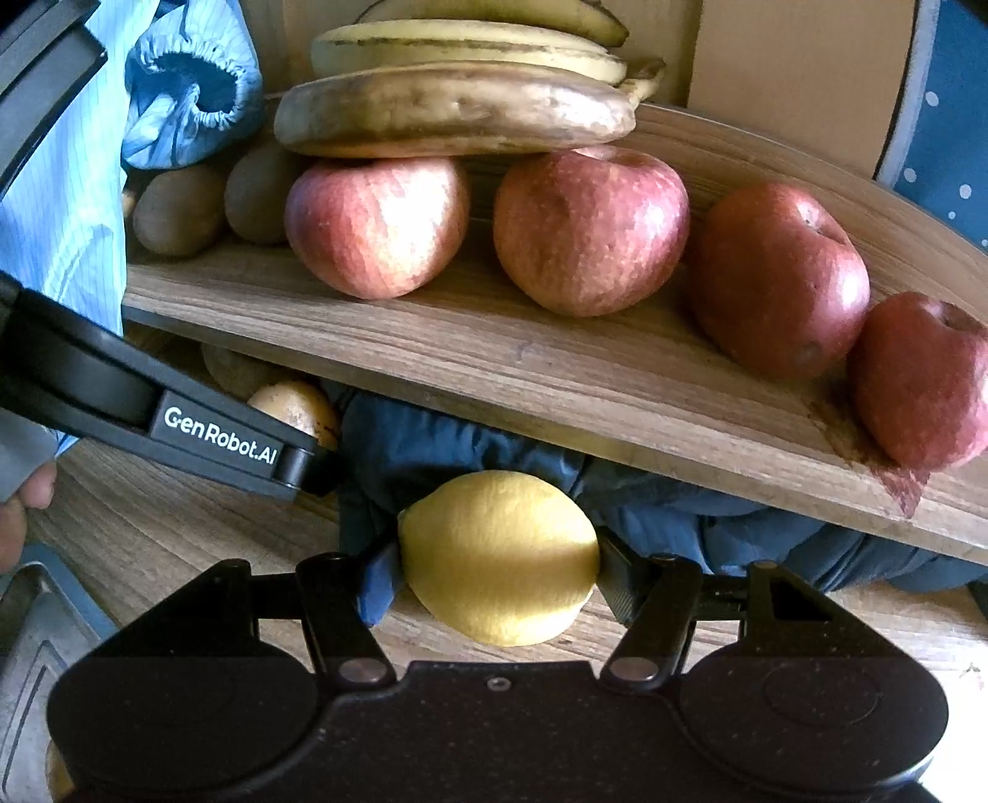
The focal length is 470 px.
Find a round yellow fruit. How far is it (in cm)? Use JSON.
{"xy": [499, 553], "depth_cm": 11.2}
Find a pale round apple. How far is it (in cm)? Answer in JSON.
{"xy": [591, 227], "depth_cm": 11.8}
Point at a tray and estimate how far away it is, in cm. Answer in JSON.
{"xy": [636, 388], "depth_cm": 13.6}
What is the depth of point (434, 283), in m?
0.17
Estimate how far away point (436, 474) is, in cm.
15.1
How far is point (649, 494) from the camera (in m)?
0.15
